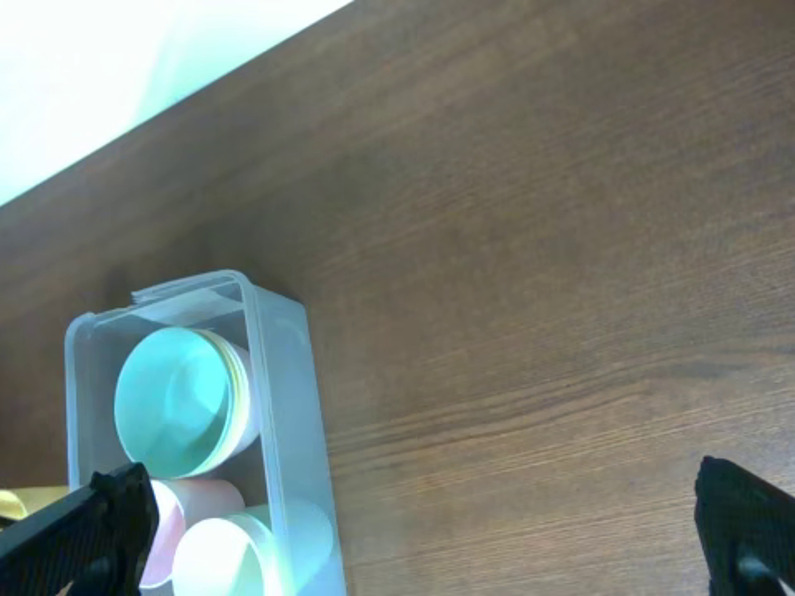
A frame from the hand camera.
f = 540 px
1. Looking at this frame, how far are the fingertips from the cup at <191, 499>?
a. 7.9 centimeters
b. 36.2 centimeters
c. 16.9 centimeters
b.
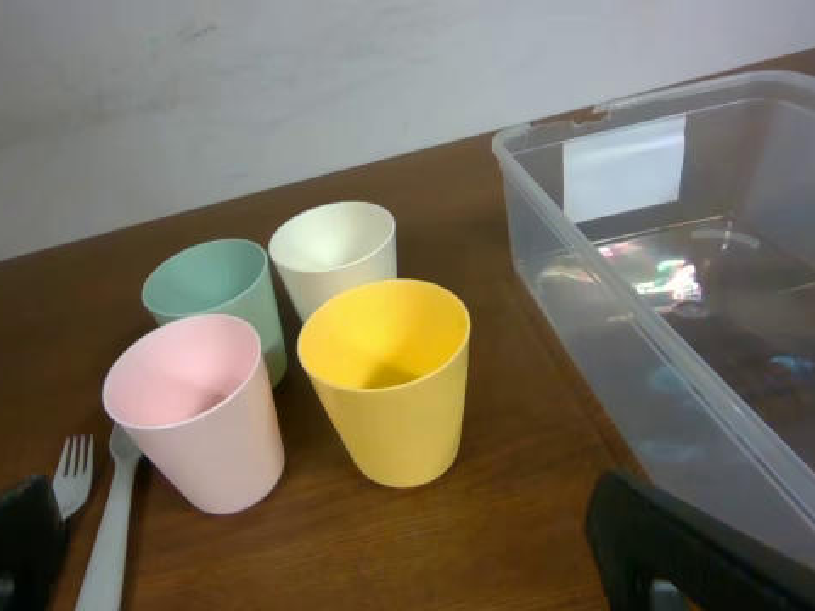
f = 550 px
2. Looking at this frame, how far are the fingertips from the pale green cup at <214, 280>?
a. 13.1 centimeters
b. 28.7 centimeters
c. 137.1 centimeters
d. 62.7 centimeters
b.
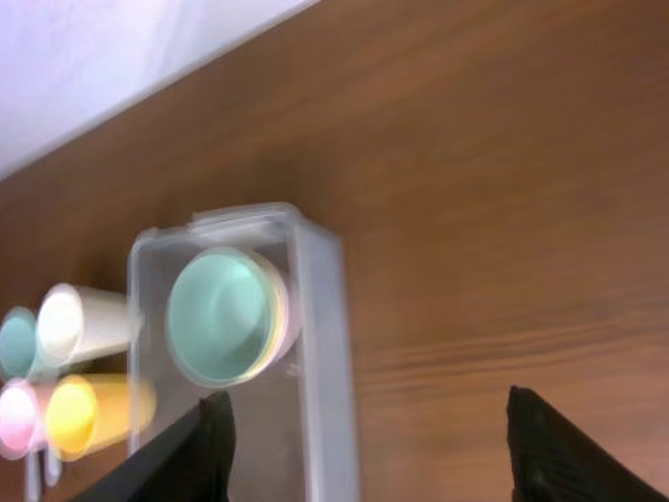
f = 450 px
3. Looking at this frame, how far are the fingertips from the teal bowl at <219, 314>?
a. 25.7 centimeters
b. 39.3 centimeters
b.
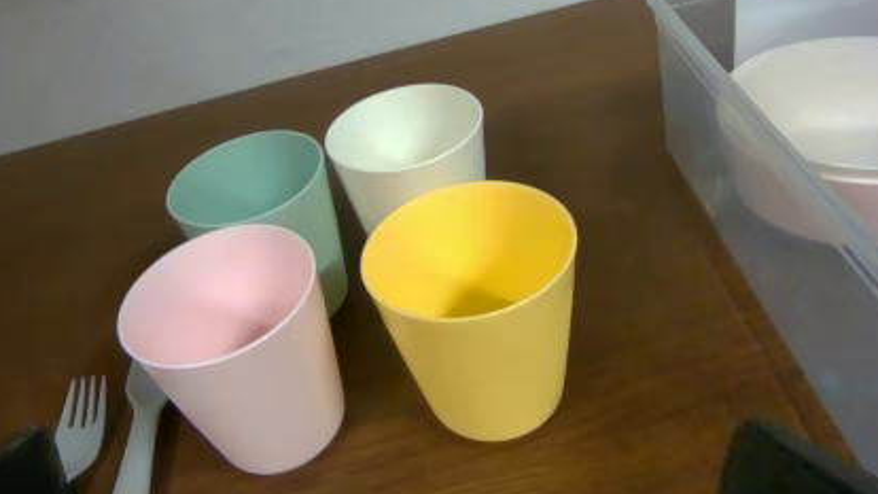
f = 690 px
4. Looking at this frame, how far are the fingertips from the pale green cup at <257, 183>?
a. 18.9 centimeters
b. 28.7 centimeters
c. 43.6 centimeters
b.
